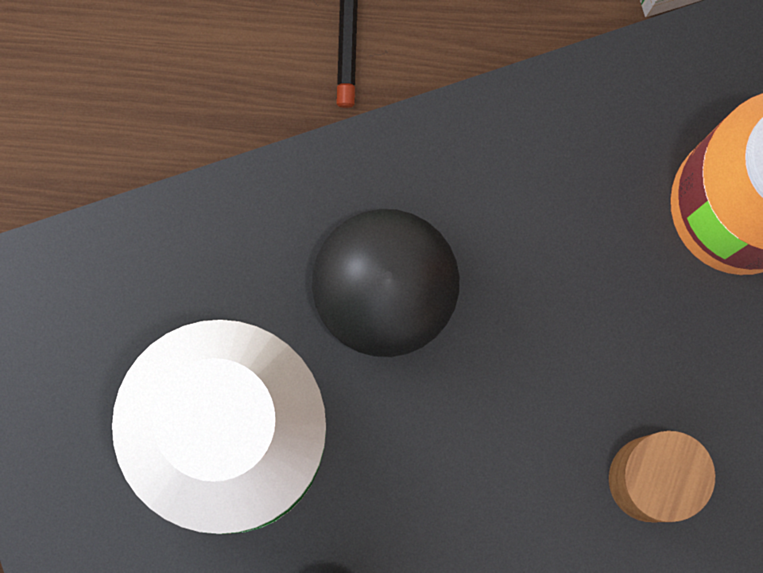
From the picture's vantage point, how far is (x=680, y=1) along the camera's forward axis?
3.494 ft

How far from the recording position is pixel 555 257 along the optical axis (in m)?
0.710

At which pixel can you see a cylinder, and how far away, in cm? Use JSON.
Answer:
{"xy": [662, 477], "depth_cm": 66.7}

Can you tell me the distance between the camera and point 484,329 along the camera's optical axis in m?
0.707

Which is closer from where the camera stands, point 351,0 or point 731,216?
point 731,216

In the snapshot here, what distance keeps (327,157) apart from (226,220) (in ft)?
0.118

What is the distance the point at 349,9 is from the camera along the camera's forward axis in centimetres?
106.8

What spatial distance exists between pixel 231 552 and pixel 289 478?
0.095m

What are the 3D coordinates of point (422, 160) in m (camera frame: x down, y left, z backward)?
(-0.038, -0.012, -0.711)

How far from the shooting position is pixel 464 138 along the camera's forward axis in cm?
71.2

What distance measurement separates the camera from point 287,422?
602 millimetres

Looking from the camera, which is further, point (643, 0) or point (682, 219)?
point (643, 0)

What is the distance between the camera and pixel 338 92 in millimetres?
1065

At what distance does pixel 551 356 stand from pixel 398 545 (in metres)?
0.072

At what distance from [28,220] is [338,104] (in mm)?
148

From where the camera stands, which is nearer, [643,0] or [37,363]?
[37,363]

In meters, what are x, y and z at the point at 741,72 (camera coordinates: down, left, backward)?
(-0.065, -0.109, -0.717)

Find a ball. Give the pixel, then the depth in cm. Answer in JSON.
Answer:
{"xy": [385, 282], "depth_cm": 66.4}

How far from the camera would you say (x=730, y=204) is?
0.639m
